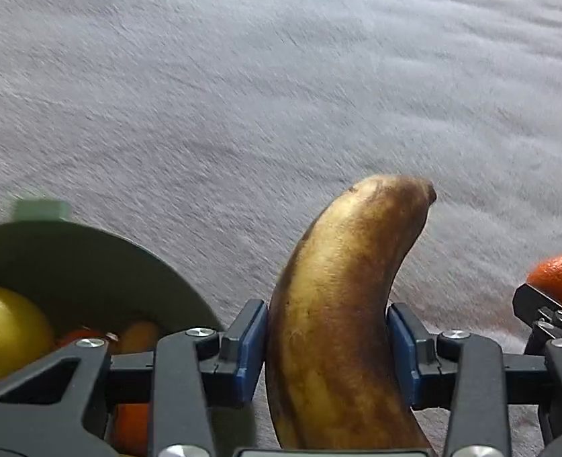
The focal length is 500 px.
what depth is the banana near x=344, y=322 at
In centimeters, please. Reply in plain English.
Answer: Somewhere near 12.6 cm.
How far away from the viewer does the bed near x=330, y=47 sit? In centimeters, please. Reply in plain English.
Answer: Roughly 52.0 cm from the viewpoint.
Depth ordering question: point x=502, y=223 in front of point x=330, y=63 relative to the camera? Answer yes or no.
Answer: Yes
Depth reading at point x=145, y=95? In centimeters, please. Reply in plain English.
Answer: Around 42.4 cm.
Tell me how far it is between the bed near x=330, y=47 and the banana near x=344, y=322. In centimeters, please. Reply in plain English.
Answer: Looks like 45.3 cm.
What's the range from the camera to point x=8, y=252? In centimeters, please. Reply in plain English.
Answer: About 23.0 cm.
